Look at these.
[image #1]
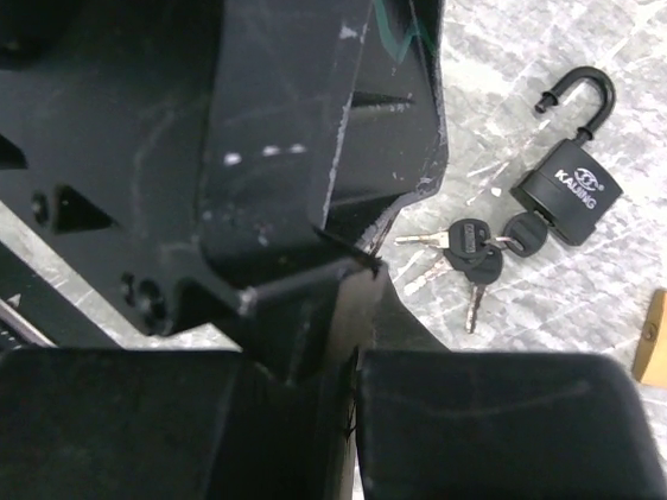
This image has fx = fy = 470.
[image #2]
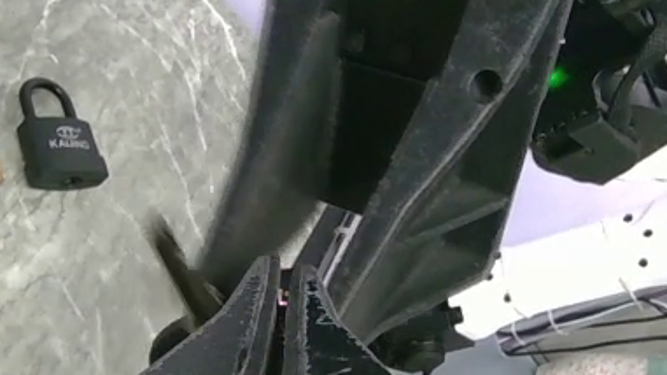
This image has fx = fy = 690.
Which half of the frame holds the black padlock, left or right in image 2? Left
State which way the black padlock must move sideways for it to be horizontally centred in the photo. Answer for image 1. Left
